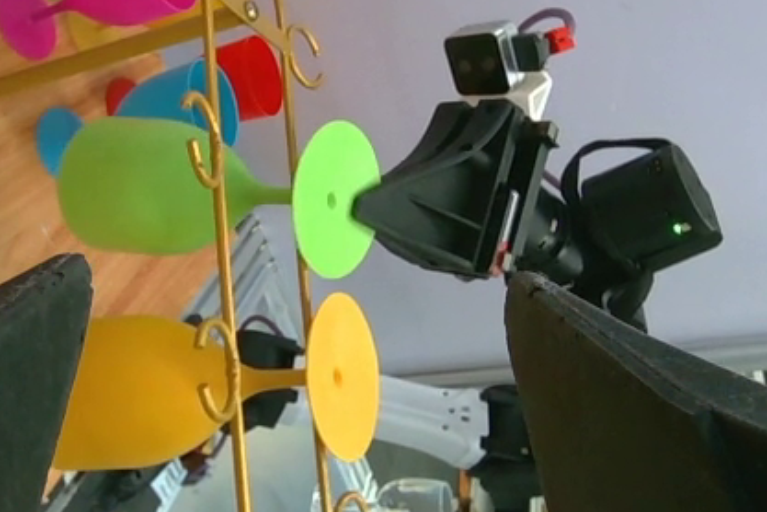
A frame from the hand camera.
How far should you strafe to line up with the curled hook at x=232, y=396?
2.1 cm to the left or so.
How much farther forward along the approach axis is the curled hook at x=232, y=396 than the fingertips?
Roughly 2.2 cm ahead of the tips.
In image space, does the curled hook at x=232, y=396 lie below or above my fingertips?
The curled hook at x=232, y=396 appears below the fingertips in the picture.
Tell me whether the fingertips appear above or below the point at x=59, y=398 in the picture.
The fingertips appear above the point at x=59, y=398 in the picture.
